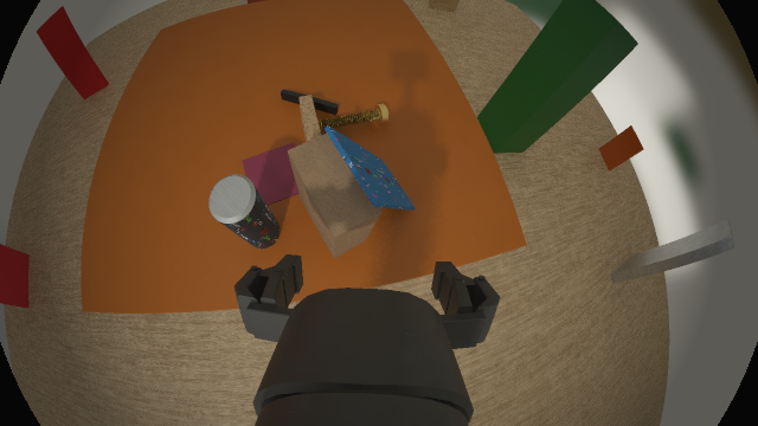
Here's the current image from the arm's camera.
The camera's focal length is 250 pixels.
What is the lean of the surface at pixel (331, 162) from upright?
90 degrees
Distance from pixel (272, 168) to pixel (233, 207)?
0.175 meters
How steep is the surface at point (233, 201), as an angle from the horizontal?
0 degrees
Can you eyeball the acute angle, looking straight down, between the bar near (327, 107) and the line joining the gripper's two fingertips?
16 degrees
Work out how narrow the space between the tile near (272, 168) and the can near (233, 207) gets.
0.011 meters
